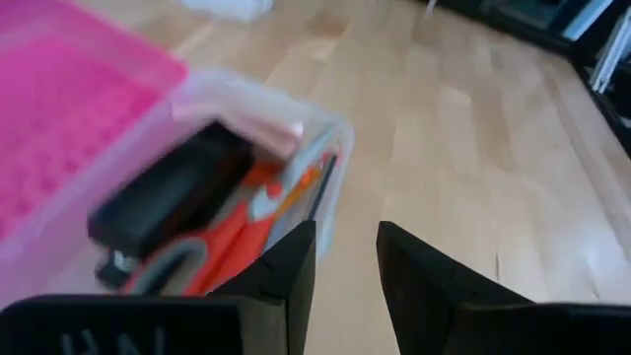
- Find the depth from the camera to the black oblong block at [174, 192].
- about 148 millimeters
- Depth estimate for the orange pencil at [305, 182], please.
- about 206 millimeters
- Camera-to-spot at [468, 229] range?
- about 261 millimeters
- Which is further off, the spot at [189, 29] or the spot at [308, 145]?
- the spot at [189, 29]
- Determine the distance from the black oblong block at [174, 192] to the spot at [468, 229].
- about 224 millimeters
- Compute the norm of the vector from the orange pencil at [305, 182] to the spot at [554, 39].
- about 700 millimeters
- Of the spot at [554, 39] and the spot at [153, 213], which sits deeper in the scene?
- the spot at [554, 39]
